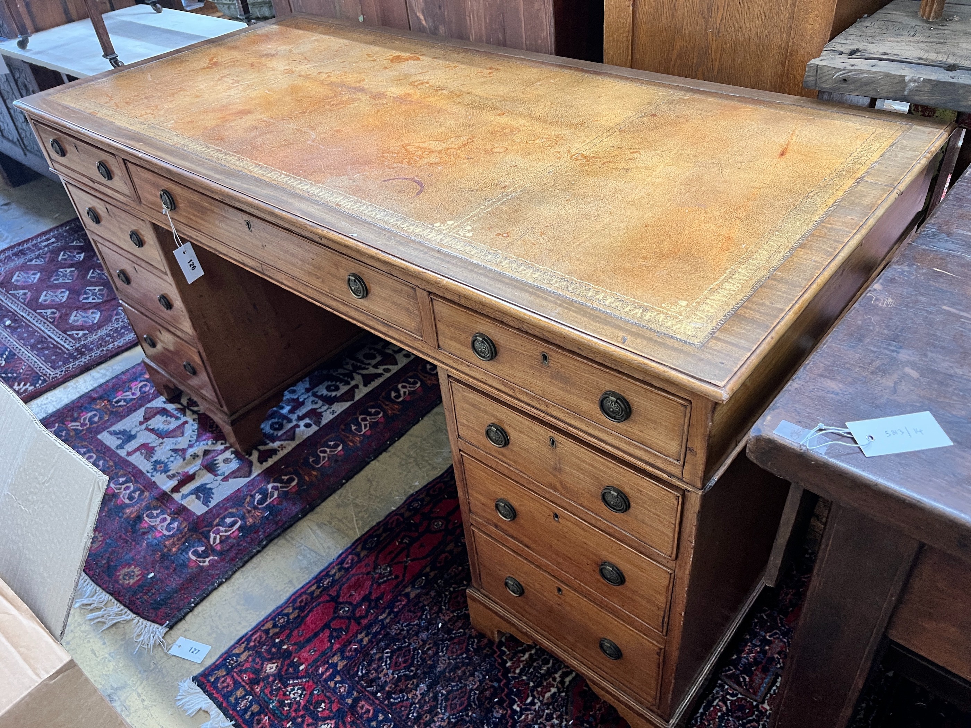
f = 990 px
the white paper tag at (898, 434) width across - 0.04 m
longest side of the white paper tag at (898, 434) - 0.09 m
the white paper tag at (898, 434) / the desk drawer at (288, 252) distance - 0.96 m
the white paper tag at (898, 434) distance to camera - 1.00 m
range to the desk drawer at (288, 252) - 1.57 m
